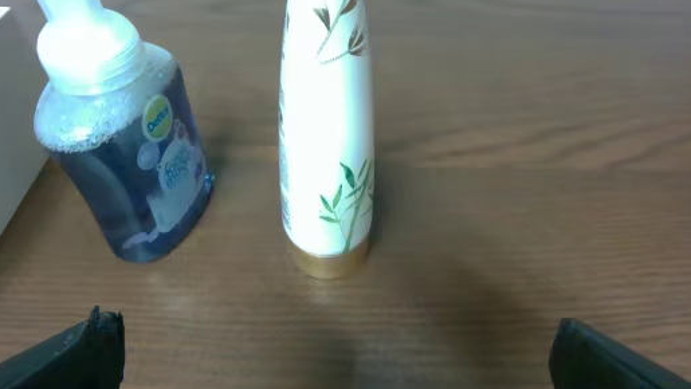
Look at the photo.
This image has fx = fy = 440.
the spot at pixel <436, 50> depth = 41.4 centimeters
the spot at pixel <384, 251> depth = 26.1 centimeters
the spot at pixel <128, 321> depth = 22.8 centimeters
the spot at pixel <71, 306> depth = 23.3 centimeters
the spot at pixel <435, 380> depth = 21.2 centimeters
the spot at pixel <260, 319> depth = 23.1 centimeters
